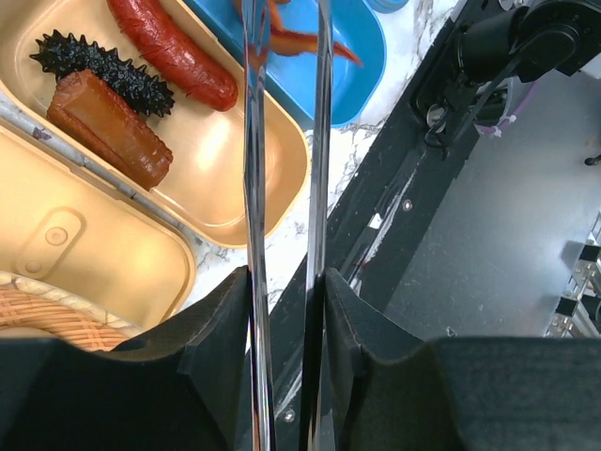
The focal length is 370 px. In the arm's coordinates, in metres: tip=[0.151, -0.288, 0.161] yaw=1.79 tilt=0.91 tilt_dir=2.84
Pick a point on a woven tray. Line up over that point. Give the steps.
Woven tray: pixel (32, 304)
Where the gripper would land: (286, 276)
Offset right in the image: about -0.095 m
Offset up in the image: about -0.029 m
Image right, in the arm's axes = (cos(yaw), sin(yaw)) = (cos(1.79), sin(1.79)) = (-0.217, 0.976)
Image up, in the arm's axes = (-sin(yaw), cos(yaw)) = (-0.976, -0.217)
Move = offset right * image right + offset up * image up = -0.095 * (-0.217, 0.976) + (-0.029) * (-0.976, -0.217) = (0.049, -0.086) m
Goal = tip + move = (0.151, -0.288) + (0.049, -0.086) = (0.200, -0.374) m
Length of the move = sqrt(0.049^2 + (-0.086)^2) = 0.099 m
Lined up to begin with (within 0.02 m)? 0.099 >= 0.02, so no
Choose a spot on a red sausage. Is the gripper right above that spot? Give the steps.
Red sausage: pixel (186, 66)
Where the gripper would land: (286, 276)
Offset right in the image: about -0.005 m
Offset up in the image: about 0.110 m
Image right, in the arm's axes = (cos(yaw), sin(yaw)) = (cos(1.79), sin(1.79)) = (-0.217, 0.976)
Image up, in the arm's axes = (-sin(yaw), cos(yaw)) = (-0.976, -0.217)
Move = offset right * image right + offset up * image up = -0.005 * (-0.217, 0.976) + 0.110 * (-0.976, -0.217) = (-0.106, -0.029) m
Goal = tip + move = (0.151, -0.288) + (-0.106, -0.029) = (0.045, -0.317) m
Length of the move = sqrt((-0.106)^2 + (-0.029)^2) = 0.110 m
Lined up (within 0.02 m)? 0.110 >= 0.02, so no
